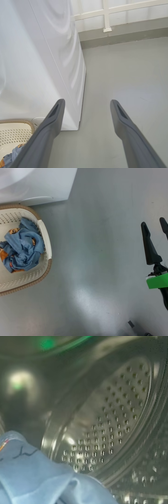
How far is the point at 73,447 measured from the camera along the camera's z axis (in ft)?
1.330

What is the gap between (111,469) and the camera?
445mm

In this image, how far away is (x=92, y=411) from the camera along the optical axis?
1.301 feet

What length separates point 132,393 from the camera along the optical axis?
407 millimetres

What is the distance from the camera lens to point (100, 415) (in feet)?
1.332
